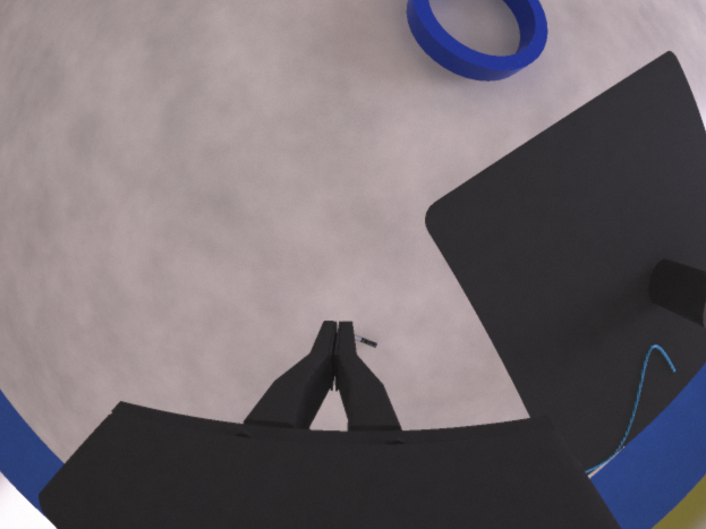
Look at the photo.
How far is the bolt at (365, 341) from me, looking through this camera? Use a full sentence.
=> From the lens, the bolt at (365, 341) is about 220mm away.
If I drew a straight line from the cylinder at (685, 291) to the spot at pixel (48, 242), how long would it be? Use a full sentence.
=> The cylinder at (685, 291) and the spot at pixel (48, 242) are 559mm apart.
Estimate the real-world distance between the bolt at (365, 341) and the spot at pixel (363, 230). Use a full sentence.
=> From the bolt at (365, 341) to the spot at pixel (363, 230) it is 75mm.
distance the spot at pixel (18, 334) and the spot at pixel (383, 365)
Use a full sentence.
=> The distance separating the spot at pixel (18, 334) and the spot at pixel (383, 365) is roughly 403mm.
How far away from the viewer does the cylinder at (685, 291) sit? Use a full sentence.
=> In this image, the depth of the cylinder at (685, 291) is roughly 174mm.
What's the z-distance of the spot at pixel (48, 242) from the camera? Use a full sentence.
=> From the lens, the spot at pixel (48, 242) is about 207mm away.
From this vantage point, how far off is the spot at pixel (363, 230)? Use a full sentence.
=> The camera depth at the spot at pixel (363, 230) is 209mm.
